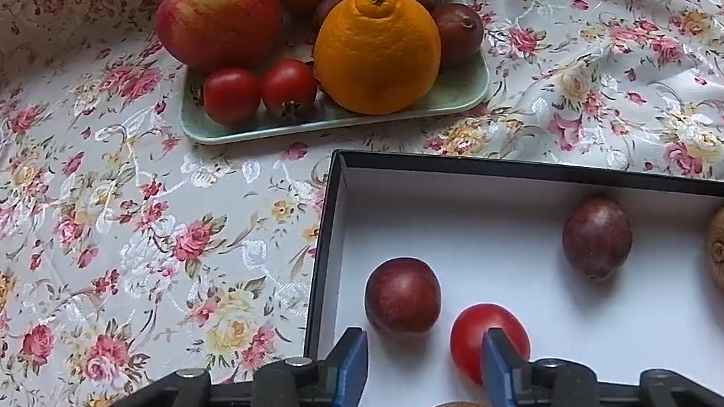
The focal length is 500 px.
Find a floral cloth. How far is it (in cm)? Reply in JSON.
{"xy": [57, 223], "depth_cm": 24.1}
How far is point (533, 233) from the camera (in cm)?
24.7
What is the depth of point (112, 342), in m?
0.21
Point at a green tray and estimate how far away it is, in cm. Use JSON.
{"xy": [456, 94], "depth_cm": 28.6}
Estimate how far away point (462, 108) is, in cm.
27.3
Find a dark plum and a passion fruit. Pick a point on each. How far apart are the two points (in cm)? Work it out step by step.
Dark plum: pixel (403, 294), depth ≈ 20.5 cm
Passion fruit: pixel (597, 238), depth ≈ 21.9 cm
Gap in the image plane ≈ 9.1 cm
Depth gap = 21.9 − 20.5 = 1.4 cm
Distance = √(gap in the image plane² + depth gap²) = √(9.1² + 1.4²) = 9.2 cm
